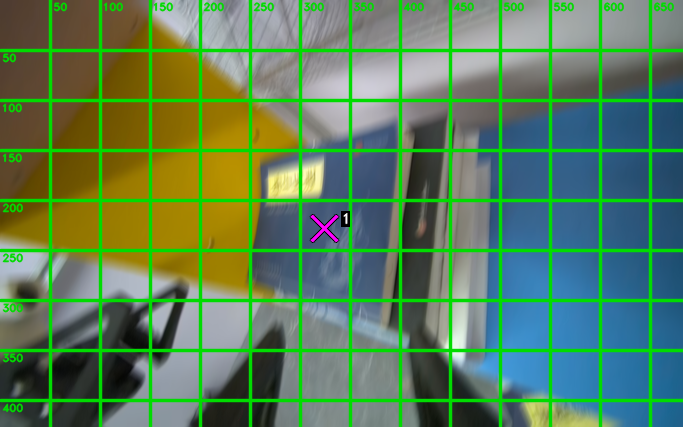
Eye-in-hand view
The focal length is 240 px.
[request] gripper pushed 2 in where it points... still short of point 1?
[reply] Yes.
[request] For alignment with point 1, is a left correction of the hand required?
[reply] Yes.
